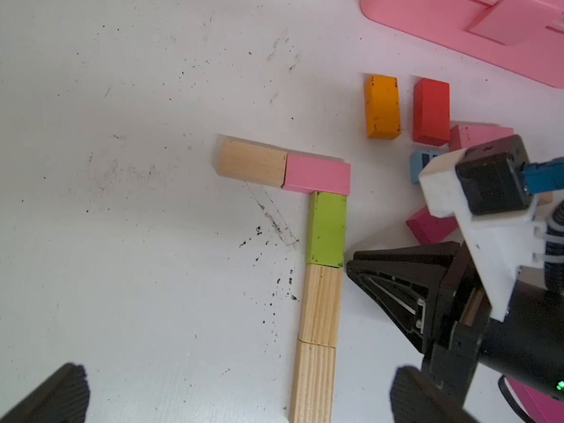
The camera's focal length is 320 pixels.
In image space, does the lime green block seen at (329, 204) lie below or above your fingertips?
Above

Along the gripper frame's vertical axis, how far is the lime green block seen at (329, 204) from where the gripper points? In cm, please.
Down 3.9 cm

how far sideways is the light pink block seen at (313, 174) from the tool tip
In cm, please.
Right 6.4 cm

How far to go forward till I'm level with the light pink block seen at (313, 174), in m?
0.199 m

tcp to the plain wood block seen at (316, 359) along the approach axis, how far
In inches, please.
4.2 in

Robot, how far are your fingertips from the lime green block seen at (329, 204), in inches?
8.0 in

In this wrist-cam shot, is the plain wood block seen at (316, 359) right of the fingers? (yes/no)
Yes

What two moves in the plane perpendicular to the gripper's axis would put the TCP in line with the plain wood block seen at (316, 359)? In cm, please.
Right 5.9 cm; down 12.8 cm

